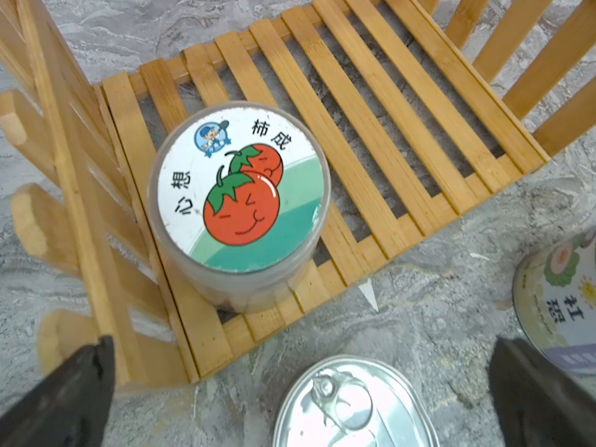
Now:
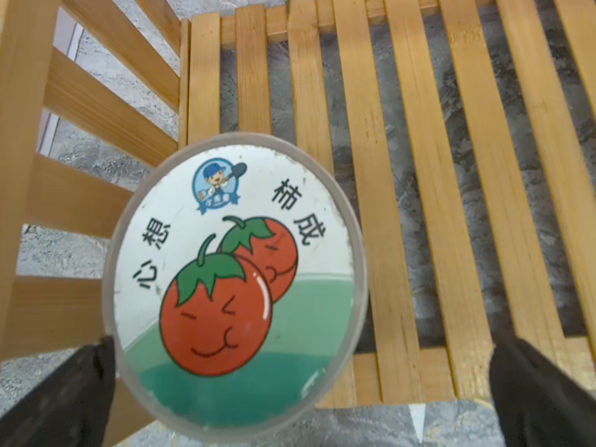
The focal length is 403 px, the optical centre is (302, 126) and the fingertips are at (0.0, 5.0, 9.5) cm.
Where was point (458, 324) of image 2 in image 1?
[375, 218]
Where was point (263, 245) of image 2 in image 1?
[257, 159]
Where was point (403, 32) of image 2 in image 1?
[275, 54]
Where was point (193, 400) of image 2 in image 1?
[248, 259]
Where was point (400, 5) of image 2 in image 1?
[266, 37]
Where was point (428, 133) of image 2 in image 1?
[314, 111]
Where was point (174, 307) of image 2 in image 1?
[213, 216]
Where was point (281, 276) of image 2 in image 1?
[275, 171]
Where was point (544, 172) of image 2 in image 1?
[389, 115]
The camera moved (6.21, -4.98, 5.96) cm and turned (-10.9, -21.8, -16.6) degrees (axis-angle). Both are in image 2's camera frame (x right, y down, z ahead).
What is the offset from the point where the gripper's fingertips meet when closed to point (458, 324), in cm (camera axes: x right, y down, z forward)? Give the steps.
Same point in image 1: (375, 218)
Lens distortion: small
Without the rotation = (375, 218) rotated by (10.9, 21.8, 16.6) degrees = (523, 190)
Shift in y = 190 - 324 = -134 px
Pixels from centre = 190 - 126 = 64 px
Depth = (focal length · move down - pixels from centre · move ahead) / shift = (403 · (-4.98) - 64 · 5.96) / (-134) = (-2006.94 - 381.44) / (-134) = -2388.38 / (-134) = 17.8 cm
Right of the camera ≈ 6.9 cm
Down from the camera ≈ 8.2 cm
From the fingertips = (right, down, depth) - fingertips = (6.9, 8.2, 17.8) - (0.0, 5.0, 9.5) = (6.9, 3.2, 8.3) cm
Is that point where the fingertips would close? no
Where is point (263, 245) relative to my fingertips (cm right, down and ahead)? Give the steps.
Same point in image 1: (257, 159)
Lens distortion: small
Without the rotation = (257, 159) rotated by (10.9, 21.8, 16.6) degrees = (415, 90)
Shift in y = 90 - 245 = -155 px
Pixels from centre = 90 - 126 = -36 px
Depth = (focal length · move down - pixels from centre · move ahead) / shift = (403 · (-4.98) - (-36) · 5.96) / (-155) = (-2006.94 - (-214.56)) / (-155) = -1792.38 / (-155) = 11.6 cm
Right of the camera ≈ -1.1 cm
Down from the camera ≈ 3.2 cm
From the fingertips = (right, down, depth) - fingertips = (-1.1, 3.2, 11.6) - (0.0, 5.0, 9.5) = (-1.1, -1.8, 2.1) cm
Is that point where the fingertips would close? no
